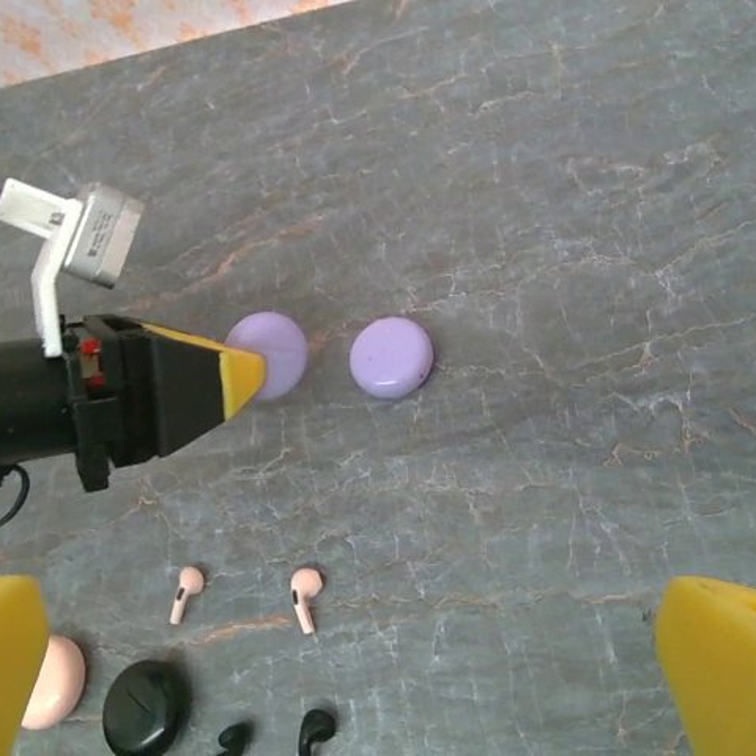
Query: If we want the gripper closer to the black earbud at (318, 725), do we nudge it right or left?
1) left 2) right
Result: 1
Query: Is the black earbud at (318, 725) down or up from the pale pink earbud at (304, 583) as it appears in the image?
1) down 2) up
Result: 1
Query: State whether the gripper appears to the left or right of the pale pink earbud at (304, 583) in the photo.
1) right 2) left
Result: 1
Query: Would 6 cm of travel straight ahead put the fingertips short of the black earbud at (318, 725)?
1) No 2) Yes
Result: 2
